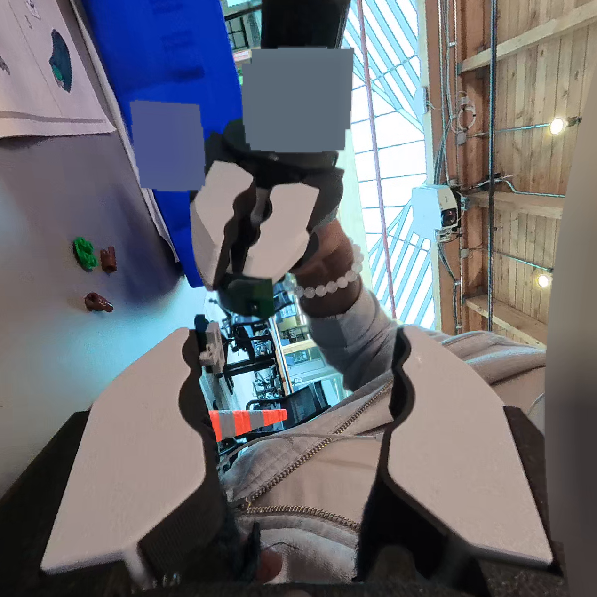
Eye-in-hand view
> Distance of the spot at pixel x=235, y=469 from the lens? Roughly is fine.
About 28 cm.
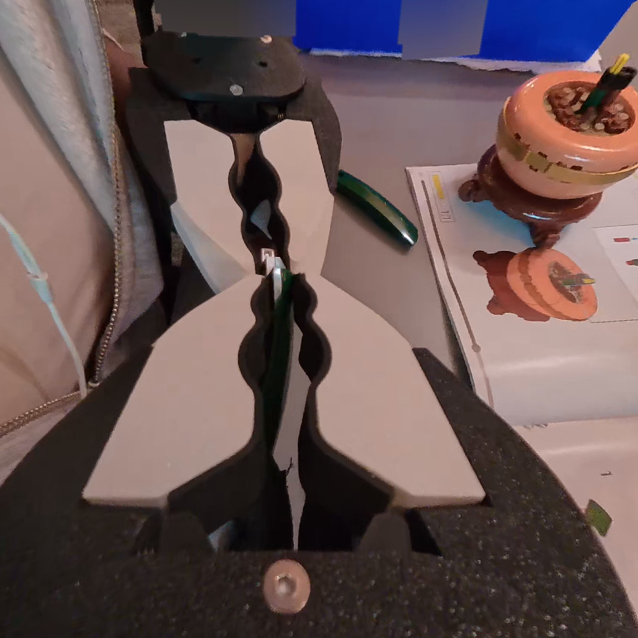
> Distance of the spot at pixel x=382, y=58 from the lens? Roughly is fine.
About 37 cm.
